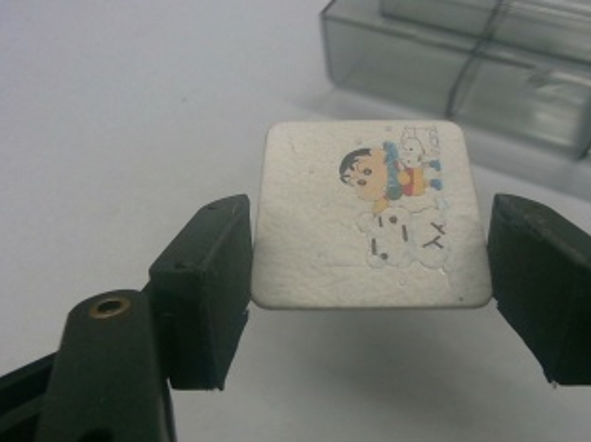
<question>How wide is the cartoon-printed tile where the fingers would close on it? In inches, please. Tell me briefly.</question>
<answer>Roughly 2.0 inches.</answer>
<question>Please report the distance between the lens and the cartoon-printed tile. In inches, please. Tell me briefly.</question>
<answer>Somewhere near 3.7 inches.</answer>
